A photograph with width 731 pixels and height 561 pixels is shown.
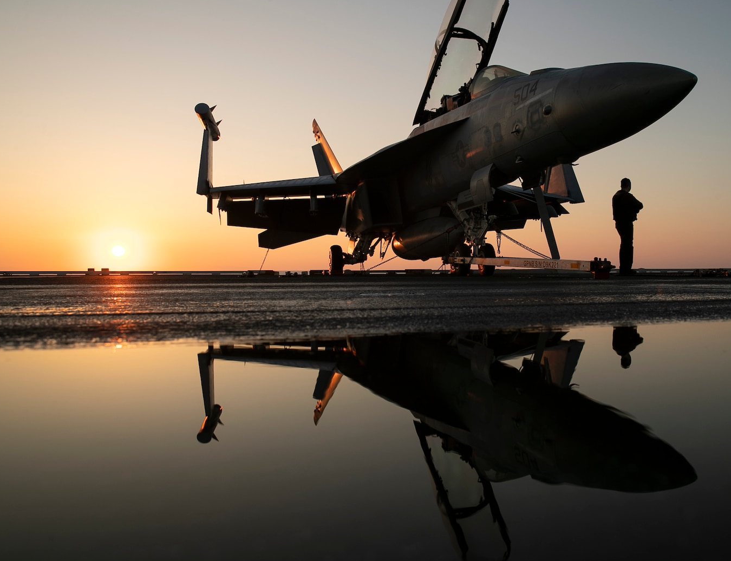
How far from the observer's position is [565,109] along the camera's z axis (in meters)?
8.24

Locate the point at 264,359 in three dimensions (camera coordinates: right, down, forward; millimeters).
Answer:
(-376, 293, 1967)

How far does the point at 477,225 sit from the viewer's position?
11691 mm

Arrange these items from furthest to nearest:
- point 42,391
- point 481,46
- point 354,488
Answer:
point 481,46 > point 42,391 > point 354,488

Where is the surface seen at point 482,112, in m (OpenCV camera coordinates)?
(2.33, -3.36, 10.45)

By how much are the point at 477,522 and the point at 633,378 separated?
110cm

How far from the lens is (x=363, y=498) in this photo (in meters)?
0.73

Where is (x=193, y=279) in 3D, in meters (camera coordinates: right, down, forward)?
(-5.41, -0.03, 16.61)

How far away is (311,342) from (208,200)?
18.1 metres

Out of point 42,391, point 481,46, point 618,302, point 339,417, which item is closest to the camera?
point 339,417

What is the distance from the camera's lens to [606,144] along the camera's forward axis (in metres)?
8.42

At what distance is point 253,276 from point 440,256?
10.2m

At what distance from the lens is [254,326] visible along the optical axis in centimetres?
297

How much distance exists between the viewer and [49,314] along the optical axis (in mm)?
3879

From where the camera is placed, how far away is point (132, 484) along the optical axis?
788 millimetres

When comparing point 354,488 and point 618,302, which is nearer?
point 354,488

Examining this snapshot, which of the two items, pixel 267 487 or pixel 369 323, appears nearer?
pixel 267 487

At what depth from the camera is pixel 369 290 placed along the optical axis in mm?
7600

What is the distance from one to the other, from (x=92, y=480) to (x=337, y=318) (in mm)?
2633

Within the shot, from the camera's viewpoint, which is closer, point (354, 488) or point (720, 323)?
point (354, 488)

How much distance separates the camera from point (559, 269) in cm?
884

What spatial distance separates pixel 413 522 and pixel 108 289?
893 centimetres

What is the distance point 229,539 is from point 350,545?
0.14 metres
